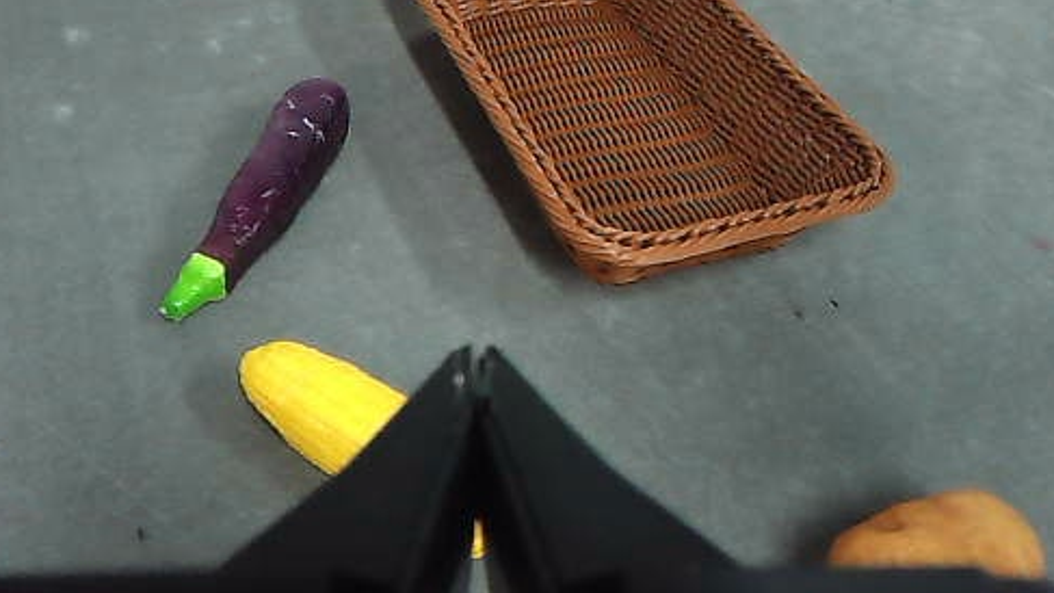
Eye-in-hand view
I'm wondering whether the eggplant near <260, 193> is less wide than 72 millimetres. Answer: Yes
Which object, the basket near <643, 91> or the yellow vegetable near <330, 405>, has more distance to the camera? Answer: basket
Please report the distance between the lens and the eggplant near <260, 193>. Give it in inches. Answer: 19.1
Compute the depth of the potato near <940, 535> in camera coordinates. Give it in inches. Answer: 15.7
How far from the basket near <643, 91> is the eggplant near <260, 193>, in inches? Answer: 10.6
